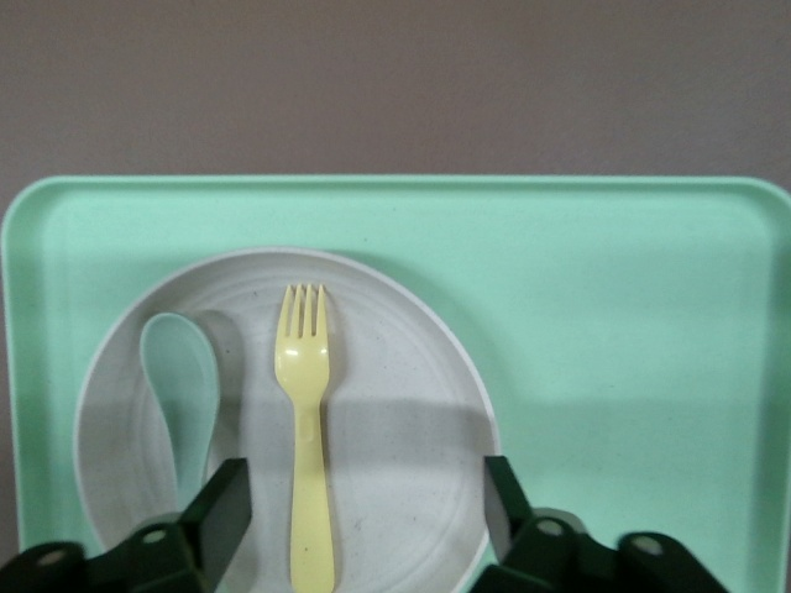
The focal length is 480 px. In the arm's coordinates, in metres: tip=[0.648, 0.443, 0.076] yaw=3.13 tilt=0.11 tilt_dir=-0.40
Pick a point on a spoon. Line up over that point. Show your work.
Spoon: pixel (184, 381)
Where the gripper would land: (390, 407)
Gap right in the image ≈ -0.102 m
Gap up in the image ≈ 0.014 m
Image right, in the arm's axes = (cos(yaw), sin(yaw)) = (cos(3.13), sin(3.13)) = (-1.000, 0.012)
Image up, in the arm's axes = (-sin(yaw), cos(yaw)) = (-0.012, -1.000)
Move = gap right * image right + gap up * image up = -0.102 * (-1.000, 0.012) + 0.014 * (-0.012, -1.000) = (0.102, -0.015) m
Target = tip + move = (0.648, 0.443) + (0.102, -0.015) = (0.750, 0.428) m
Distance to move = sqrt(0.102^2 + (-0.015)^2) = 0.103 m
Lined up to begin with (within 0.02 m)? 0.103 >= 0.02, so no
